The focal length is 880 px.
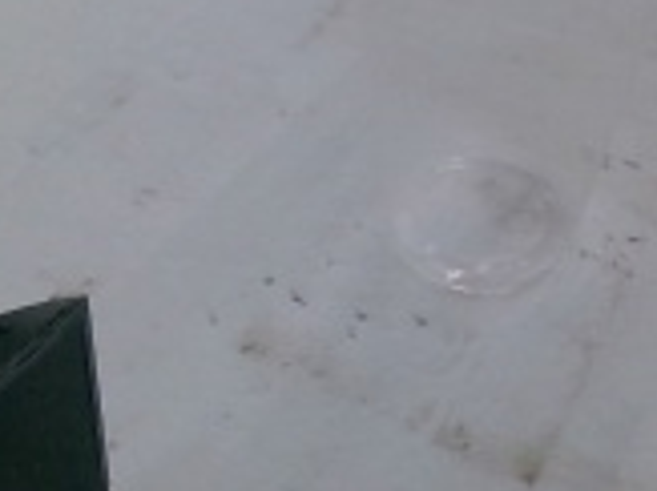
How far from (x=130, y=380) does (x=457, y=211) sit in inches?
3.65

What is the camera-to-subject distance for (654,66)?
263mm

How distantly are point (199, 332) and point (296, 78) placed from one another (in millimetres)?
95

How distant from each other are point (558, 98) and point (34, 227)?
150 mm

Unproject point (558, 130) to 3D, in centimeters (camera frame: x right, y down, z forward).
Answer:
(6.5, -3.2, 24.7)

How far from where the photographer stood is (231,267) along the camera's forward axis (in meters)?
0.221

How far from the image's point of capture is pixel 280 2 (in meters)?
0.296

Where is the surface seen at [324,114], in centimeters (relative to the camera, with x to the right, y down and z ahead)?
(-0.1, -3.7, 25.7)

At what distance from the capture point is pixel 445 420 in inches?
7.39

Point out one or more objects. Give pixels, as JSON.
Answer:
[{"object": "clear cup", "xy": [497, 34]}]

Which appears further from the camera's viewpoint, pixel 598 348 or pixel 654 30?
pixel 654 30

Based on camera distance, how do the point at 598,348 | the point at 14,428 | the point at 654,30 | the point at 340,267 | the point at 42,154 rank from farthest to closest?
the point at 654,30
the point at 42,154
the point at 340,267
the point at 598,348
the point at 14,428

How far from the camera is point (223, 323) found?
210mm

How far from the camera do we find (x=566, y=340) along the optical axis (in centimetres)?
20.0

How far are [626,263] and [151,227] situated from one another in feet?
0.399

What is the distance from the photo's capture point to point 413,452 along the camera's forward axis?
0.183m

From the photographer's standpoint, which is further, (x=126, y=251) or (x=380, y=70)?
(x=380, y=70)

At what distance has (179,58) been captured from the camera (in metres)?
0.279
